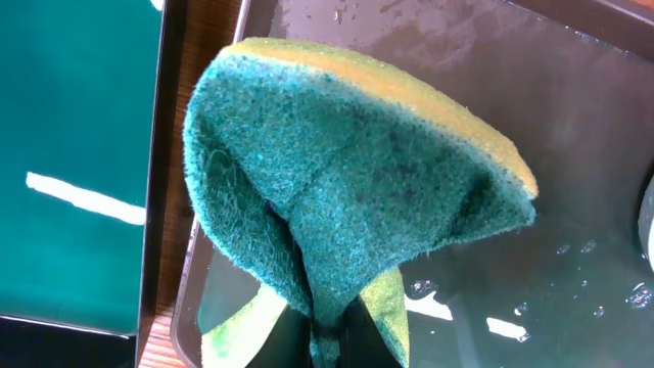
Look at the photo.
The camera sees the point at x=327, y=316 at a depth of 7.6 centimeters.
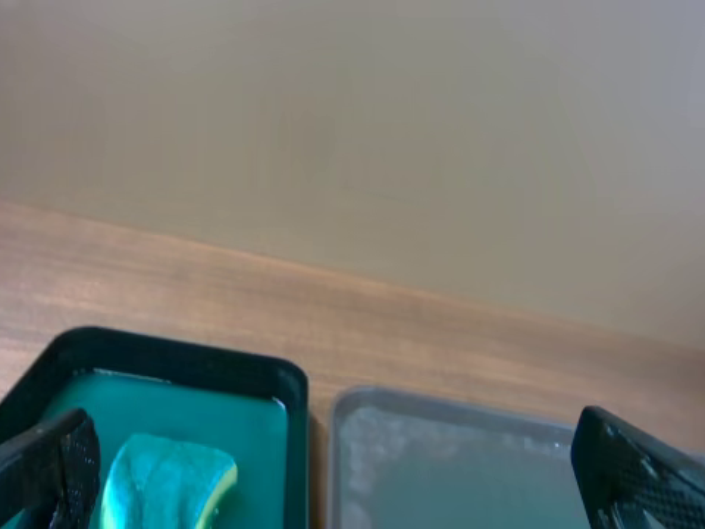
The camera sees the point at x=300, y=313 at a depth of 52.7 centimeters.
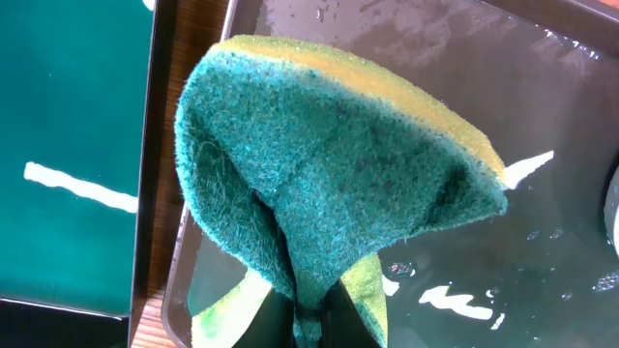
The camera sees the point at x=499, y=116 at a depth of 18.5 centimeters.
